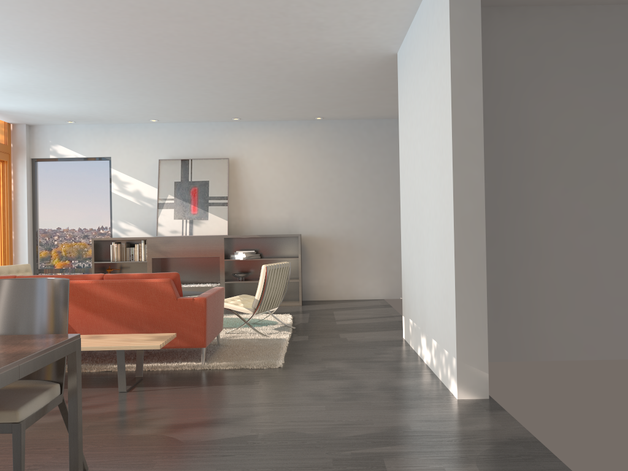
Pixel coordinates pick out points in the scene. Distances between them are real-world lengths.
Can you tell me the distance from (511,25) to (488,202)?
1.59 m

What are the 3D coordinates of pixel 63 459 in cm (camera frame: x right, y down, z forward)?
(-132, 121, 286)

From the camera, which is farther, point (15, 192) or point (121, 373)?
point (15, 192)

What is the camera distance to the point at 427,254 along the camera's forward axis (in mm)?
4641

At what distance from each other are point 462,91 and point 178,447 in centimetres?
290

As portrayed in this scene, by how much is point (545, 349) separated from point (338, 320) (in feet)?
9.87

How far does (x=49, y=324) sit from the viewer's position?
2.72m

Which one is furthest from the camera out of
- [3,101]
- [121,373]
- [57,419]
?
[3,101]

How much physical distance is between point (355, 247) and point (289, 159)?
6.30 feet

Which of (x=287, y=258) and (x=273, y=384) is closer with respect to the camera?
(x=273, y=384)

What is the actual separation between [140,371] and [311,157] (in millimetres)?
5761

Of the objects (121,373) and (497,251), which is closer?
(121,373)

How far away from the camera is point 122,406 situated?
3.75 meters

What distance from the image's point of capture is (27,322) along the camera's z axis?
274 cm

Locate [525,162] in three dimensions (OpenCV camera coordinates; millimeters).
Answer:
(1871, -602, 4817)

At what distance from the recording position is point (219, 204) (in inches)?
363

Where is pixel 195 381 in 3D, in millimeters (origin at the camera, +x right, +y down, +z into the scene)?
(-948, 1207, 4346)

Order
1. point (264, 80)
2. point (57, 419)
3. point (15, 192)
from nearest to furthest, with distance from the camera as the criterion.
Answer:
point (57, 419) < point (264, 80) < point (15, 192)

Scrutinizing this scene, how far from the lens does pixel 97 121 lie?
9278 mm

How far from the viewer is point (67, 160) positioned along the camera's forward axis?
955cm

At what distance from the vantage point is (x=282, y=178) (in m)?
9.50

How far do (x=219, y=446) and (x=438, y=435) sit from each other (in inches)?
48.7

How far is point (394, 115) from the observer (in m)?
9.24
